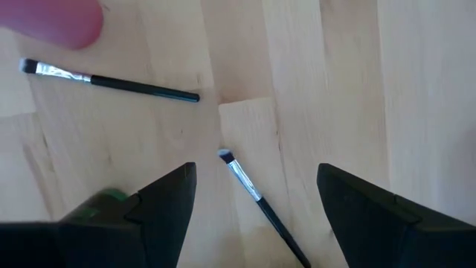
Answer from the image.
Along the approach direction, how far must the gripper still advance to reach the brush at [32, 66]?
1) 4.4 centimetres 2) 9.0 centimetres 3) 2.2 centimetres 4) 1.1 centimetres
2
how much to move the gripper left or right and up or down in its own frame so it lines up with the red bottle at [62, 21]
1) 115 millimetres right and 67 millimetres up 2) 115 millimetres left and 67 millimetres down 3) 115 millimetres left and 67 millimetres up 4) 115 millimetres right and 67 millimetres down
3
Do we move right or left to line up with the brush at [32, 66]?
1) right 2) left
2
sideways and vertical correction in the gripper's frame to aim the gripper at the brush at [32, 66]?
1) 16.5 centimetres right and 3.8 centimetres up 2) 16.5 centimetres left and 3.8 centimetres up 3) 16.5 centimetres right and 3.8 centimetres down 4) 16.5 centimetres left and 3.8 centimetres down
2
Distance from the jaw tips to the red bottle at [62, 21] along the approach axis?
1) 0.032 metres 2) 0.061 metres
2
